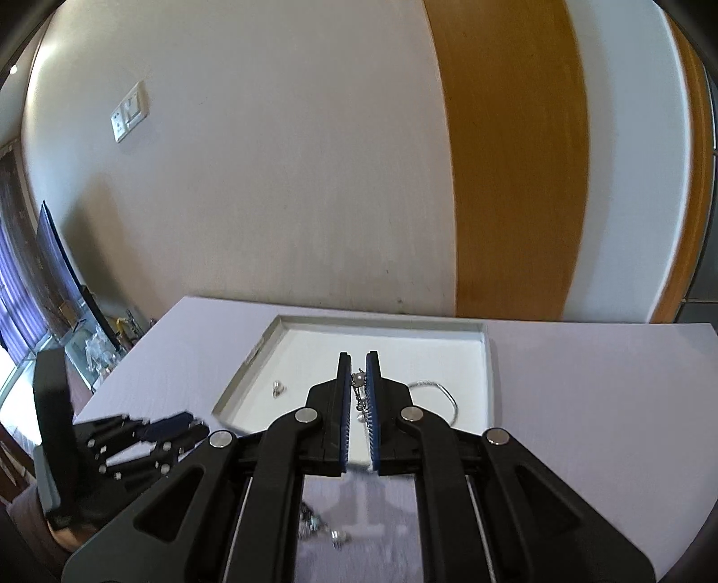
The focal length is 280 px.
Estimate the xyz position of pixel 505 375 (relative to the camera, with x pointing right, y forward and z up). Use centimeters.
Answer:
(17.2, 27.8, -9.6)

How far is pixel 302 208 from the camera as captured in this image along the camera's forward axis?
0.375 meters

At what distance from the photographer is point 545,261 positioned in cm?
28.3

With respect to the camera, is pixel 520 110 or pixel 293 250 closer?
pixel 520 110

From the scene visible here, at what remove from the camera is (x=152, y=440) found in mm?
157

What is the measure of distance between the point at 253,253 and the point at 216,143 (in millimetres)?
201

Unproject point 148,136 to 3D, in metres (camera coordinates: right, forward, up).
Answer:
(-0.415, 0.367, 0.312)

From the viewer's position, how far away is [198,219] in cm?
45.5

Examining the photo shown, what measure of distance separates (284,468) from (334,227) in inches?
13.70

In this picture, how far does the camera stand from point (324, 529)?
0.177 metres

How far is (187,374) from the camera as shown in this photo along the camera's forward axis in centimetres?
36.9

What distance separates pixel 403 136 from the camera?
0.274 m

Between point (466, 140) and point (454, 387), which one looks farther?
point (454, 387)

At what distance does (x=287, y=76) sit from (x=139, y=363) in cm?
55.5

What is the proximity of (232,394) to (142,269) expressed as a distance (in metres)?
0.633

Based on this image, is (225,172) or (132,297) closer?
(225,172)

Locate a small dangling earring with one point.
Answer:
(359, 395)

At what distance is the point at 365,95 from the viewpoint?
0.256m
